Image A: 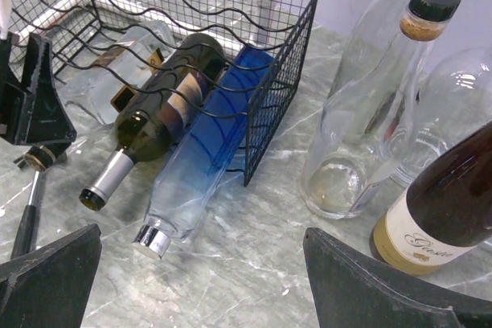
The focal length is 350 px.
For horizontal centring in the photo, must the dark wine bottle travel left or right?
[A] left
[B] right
[A]
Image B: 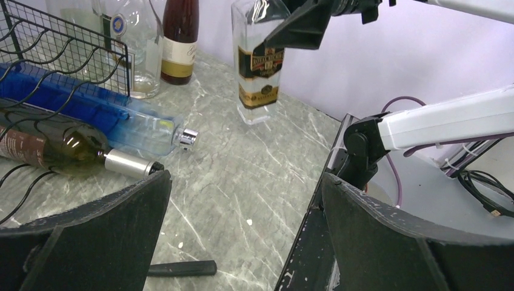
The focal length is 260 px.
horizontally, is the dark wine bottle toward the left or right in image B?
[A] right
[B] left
[B]
